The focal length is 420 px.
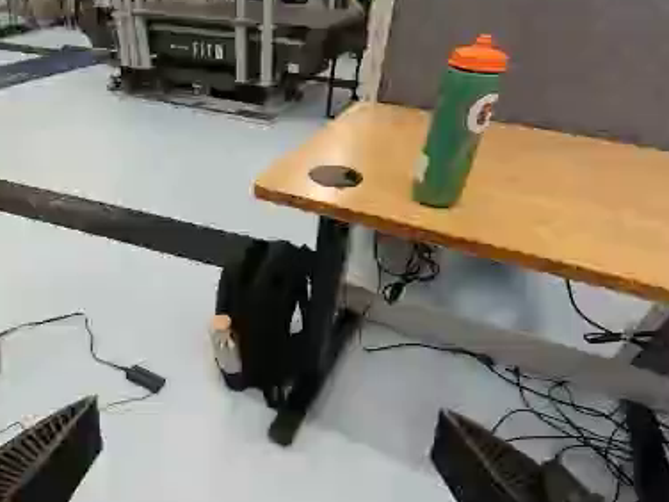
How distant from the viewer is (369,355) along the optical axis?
1.355m

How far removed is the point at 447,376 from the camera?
51.98 inches

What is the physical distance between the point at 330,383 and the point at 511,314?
615 millimetres

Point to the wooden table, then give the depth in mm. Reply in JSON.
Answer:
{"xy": [641, 203], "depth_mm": 801}

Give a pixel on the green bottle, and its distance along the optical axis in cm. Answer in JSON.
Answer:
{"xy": [458, 125], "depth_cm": 62.5}

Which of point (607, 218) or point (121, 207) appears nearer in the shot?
point (607, 218)

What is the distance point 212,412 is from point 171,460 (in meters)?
0.173

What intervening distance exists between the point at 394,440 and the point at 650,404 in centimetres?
77.0

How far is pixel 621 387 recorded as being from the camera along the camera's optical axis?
4.298 feet

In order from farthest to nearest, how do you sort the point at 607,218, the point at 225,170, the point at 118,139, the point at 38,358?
1. the point at 118,139
2. the point at 225,170
3. the point at 38,358
4. the point at 607,218

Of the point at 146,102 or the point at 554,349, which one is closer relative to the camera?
the point at 554,349

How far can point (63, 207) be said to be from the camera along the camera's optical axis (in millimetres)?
1884

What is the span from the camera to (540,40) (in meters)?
1.031

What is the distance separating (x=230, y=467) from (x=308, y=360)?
0.337m

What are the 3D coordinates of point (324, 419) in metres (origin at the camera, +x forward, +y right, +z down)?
(1.123, -0.025, 0.463)

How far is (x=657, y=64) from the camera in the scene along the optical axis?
3.265ft

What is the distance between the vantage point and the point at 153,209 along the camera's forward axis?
1966mm

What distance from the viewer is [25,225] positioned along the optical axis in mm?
1730

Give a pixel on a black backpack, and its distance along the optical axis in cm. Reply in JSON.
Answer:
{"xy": [260, 315], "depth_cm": 104.2}

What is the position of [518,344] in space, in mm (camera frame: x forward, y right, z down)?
(1377, 560, 294)
